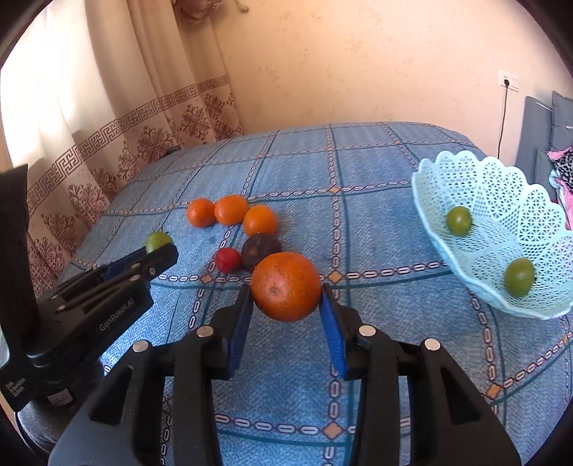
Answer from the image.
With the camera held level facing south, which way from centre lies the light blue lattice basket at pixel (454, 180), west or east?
West
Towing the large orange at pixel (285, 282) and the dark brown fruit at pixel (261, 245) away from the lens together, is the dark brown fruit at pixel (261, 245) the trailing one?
No
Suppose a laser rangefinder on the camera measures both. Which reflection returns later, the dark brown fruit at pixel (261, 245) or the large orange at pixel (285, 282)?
The dark brown fruit
